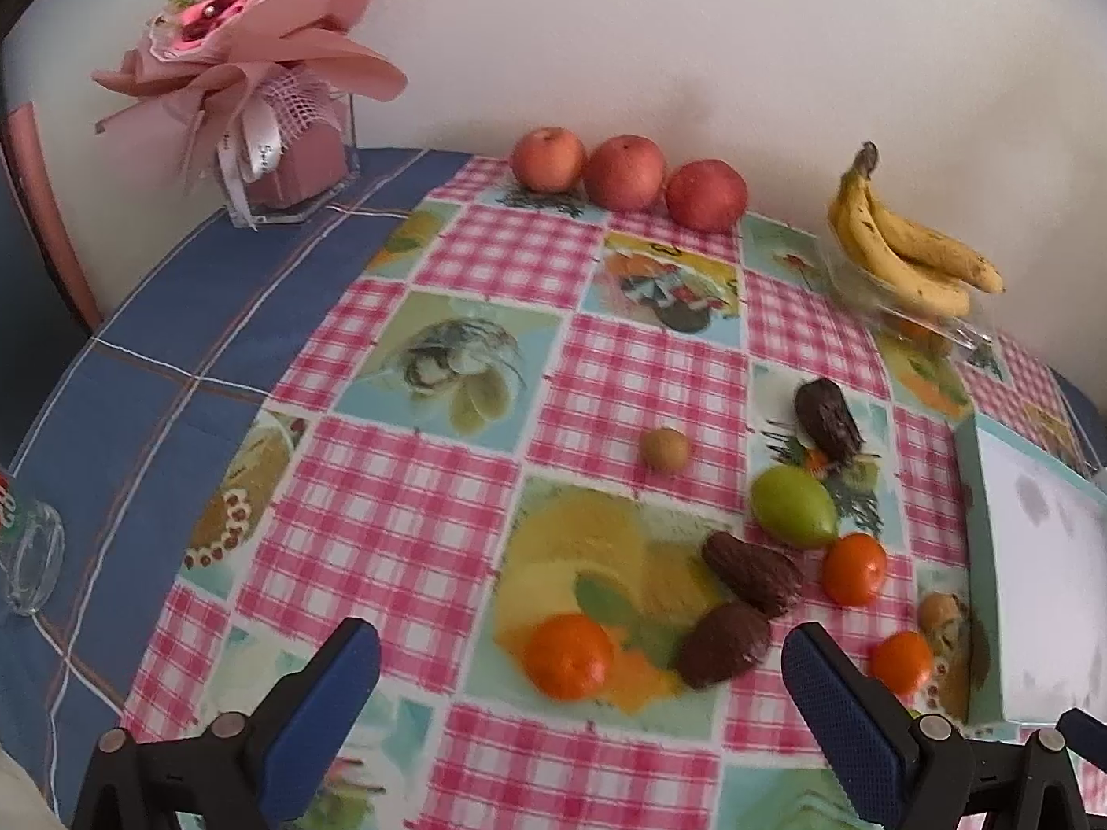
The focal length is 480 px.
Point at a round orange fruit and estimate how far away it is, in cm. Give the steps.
Location: (566, 659)
Endpoints: (529, 637), (608, 676)
Size in pixels = sqrt((608 - 529)^2 + (676 - 637)^2) = 88 px
True size: about 3.5 cm
Depth = focal length * true size / size in pixels = 480 * 3.5 / 88 = 19.1 cm
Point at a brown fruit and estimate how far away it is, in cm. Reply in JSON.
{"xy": [763, 577], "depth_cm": 20.4}
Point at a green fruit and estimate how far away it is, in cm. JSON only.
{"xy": [794, 507], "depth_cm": 22.1}
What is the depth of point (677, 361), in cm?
30.1
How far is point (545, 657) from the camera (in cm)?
17.9
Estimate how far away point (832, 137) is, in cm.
34.4
